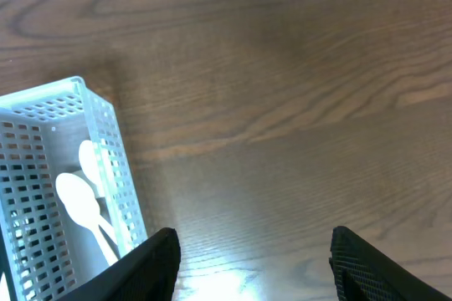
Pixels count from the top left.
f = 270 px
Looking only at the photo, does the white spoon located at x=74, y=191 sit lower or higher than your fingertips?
The white spoon located at x=74, y=191 is higher in the photo.
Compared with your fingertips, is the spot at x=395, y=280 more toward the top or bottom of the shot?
The spot at x=395, y=280 is closer to the bottom edge than the fingertips.
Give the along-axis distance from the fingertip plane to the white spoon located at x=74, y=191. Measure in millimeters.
233 mm or so.
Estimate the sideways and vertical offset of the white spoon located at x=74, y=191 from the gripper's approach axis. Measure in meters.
Go 0.238 m to the left and 0.132 m down.
